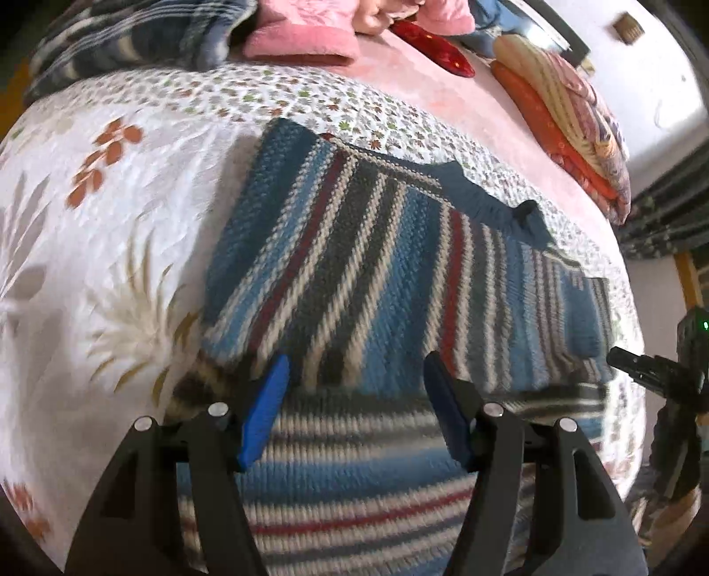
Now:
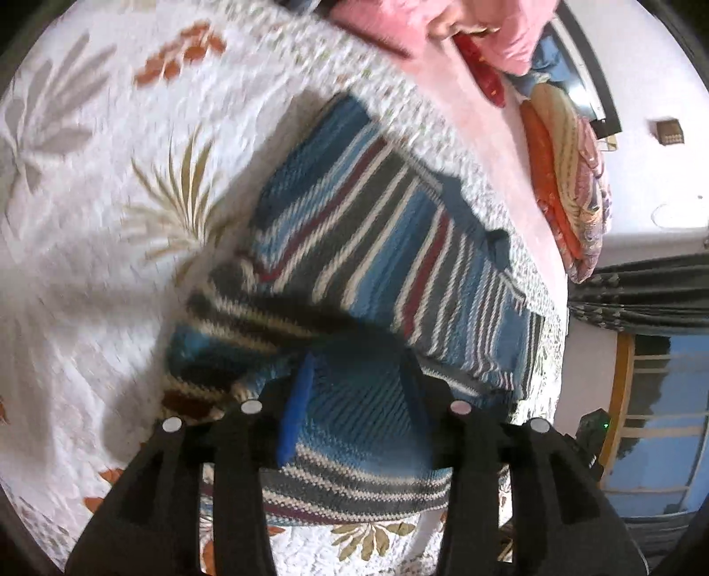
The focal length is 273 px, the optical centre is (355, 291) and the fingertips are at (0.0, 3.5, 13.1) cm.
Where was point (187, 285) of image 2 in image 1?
[162, 405]
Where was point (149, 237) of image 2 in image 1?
[116, 361]
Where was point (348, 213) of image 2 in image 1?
[326, 256]
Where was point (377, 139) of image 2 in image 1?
[334, 157]
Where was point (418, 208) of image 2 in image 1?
[417, 215]
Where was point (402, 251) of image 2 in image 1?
[413, 275]
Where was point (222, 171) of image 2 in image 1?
[169, 265]
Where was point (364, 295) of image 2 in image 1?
[377, 351]
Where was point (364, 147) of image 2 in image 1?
[320, 171]
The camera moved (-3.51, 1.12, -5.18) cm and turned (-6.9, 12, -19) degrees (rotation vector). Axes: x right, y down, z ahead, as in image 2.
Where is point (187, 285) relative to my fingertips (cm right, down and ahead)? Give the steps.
In image 1: (162, 405)
Lens distortion: too large to triangulate
Depth ≈ 14.6 cm
Right of the camera ≈ -10.4 cm
Down from the camera ≈ -0.3 cm
From the fingertips = (right, down, depth) − fingertips = (-10.4, -0.3, 14.6) − (0.0, 3.5, 13.1) = (-10.4, -3.8, 1.5) cm
Between the fingers? no
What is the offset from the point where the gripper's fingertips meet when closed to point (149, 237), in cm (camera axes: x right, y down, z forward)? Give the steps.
In image 1: (116, 361)
Lens distortion: too large to triangulate
Depth ≈ 13.0 cm
Right of the camera ≈ -12.7 cm
Down from the camera ≈ -3.3 cm
From the fingertips = (right, down, depth) − fingertips = (-12.7, -3.3, 13.0) − (0.0, 3.5, 13.1) = (-12.7, -6.8, -0.1) cm
Between the fingers? no
